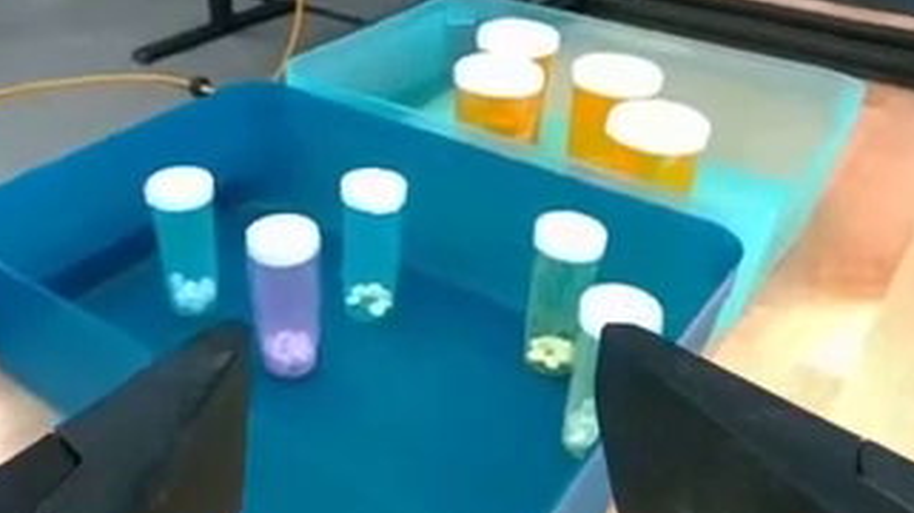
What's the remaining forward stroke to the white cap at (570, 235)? 9.1 inches
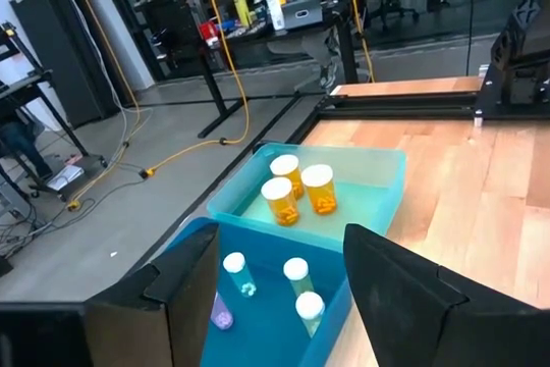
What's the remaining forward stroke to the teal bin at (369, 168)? 15.5 inches
